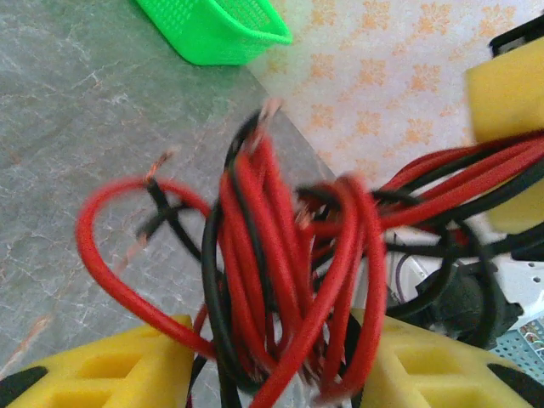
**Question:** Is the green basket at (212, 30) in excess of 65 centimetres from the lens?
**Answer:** no

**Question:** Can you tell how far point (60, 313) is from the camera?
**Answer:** 19.6 centimetres

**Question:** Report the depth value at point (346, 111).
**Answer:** 65.5 centimetres

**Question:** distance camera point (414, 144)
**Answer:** 62.8 centimetres

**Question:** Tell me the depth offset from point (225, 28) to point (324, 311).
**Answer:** -35.4 centimetres

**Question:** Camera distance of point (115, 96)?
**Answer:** 33.1 centimetres

